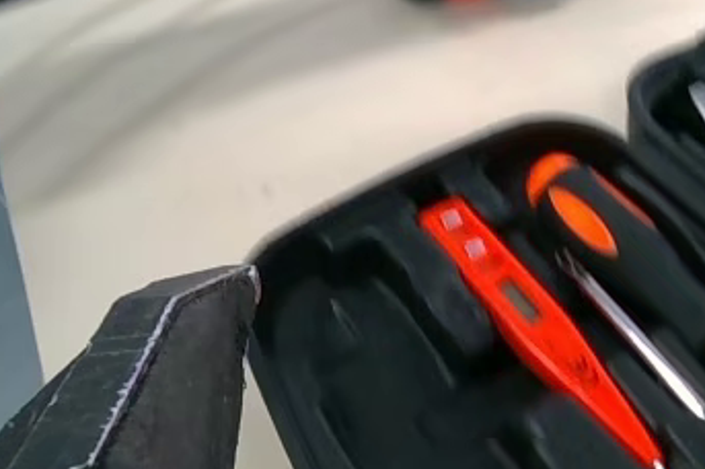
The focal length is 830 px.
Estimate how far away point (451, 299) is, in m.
0.240
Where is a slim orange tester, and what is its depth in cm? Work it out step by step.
Pixel: (535, 326)
Endpoints: (519, 356), (569, 317)
Span in pixels = sqrt((569 - 519)^2 + (356 - 317)^2) = 63 px
Actual span: about 1.8 cm
Distance from the camera = focal length * actual span / span in pixels = 830 * 1.8 / 63 = 23.7 cm
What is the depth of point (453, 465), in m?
0.214
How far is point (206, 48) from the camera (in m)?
0.361
